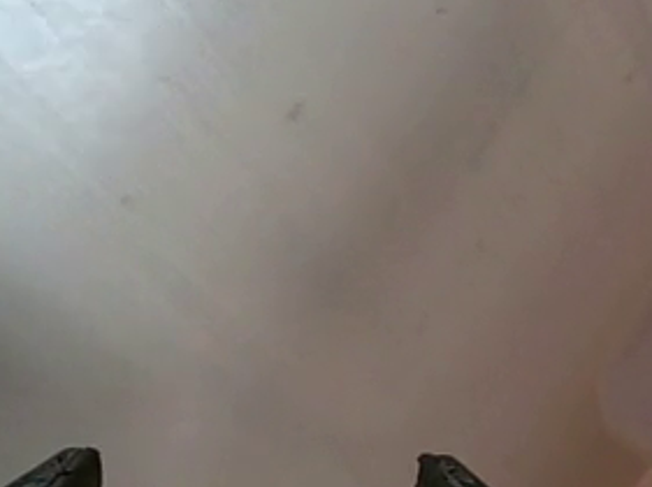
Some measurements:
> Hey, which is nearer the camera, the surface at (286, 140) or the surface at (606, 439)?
The surface at (286, 140).
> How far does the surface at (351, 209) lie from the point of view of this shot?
Approx. 26.6 centimetres.
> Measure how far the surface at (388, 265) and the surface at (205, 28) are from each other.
Approx. 8.8 centimetres.
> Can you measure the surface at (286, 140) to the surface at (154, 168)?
Approx. 3.8 centimetres.
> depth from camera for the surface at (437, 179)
Approx. 27.8 centimetres.
